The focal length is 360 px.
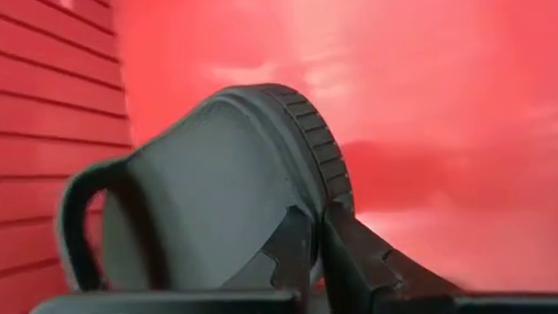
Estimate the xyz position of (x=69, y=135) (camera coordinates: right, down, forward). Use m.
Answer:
(-0.176, -0.018, 0.301)

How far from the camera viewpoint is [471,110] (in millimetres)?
262

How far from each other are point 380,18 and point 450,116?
0.327ft

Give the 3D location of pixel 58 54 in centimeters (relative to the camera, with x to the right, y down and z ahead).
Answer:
(-19.3, -9.0, 31.3)

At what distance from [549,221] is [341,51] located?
201 mm

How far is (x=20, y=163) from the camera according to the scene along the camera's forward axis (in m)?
0.257

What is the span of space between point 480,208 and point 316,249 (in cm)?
21.4

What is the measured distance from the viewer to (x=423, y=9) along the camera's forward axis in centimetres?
27.9

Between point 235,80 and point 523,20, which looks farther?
point 235,80

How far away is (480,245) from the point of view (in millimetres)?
255

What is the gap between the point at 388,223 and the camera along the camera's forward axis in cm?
28.1

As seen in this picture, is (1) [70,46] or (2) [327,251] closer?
(2) [327,251]

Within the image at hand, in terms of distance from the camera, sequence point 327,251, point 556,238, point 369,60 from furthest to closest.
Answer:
point 369,60 → point 556,238 → point 327,251

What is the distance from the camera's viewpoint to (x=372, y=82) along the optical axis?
0.293m

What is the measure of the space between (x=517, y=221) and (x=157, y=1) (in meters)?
0.389

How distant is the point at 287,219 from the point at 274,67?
25.4cm

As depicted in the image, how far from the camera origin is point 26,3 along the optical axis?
0.975 ft

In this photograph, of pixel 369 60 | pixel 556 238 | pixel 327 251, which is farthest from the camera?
pixel 369 60

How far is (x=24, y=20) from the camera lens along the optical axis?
0.956 feet

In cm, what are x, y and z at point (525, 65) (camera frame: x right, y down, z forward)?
(17.6, -6.6, 24.9)

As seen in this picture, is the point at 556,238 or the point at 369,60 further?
the point at 369,60

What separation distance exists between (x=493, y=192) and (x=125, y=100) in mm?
352

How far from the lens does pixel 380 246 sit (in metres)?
0.075
